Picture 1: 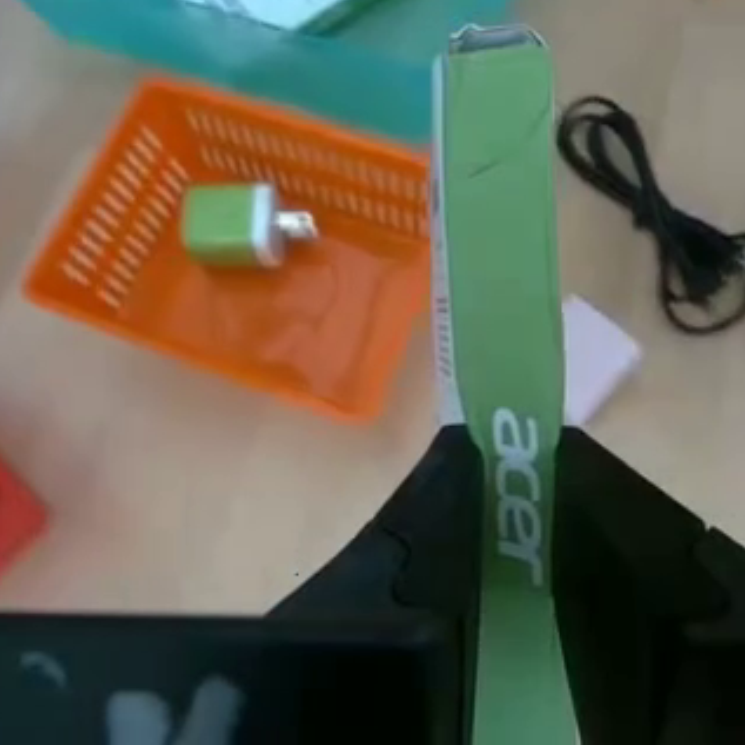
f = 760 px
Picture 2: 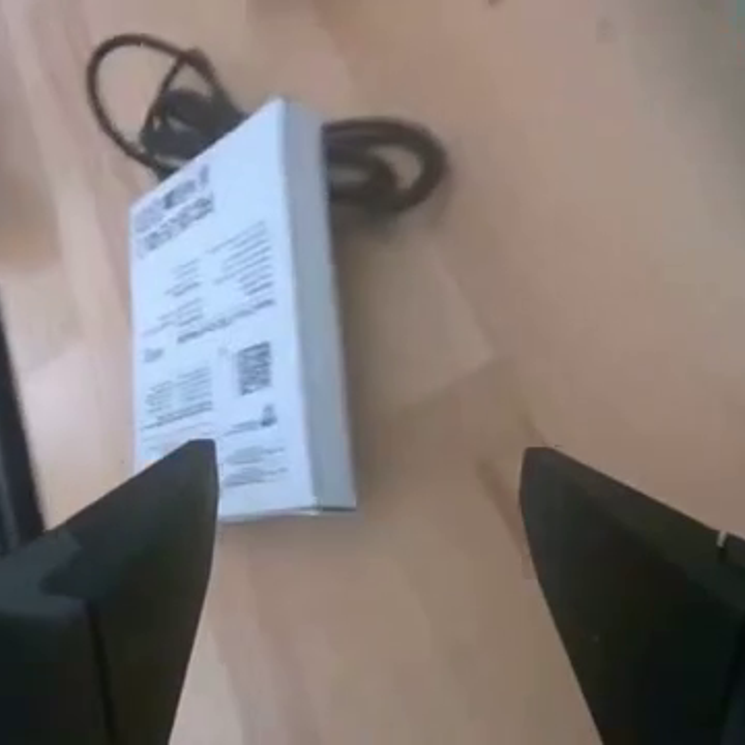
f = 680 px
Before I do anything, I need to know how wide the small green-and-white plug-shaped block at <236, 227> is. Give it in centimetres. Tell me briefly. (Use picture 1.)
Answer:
The small green-and-white plug-shaped block at <236, 227>: about 3.6 centimeters.
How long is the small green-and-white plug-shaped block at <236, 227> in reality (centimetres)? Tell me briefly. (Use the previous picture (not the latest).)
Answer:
Somewhere around 5.7 centimeters.
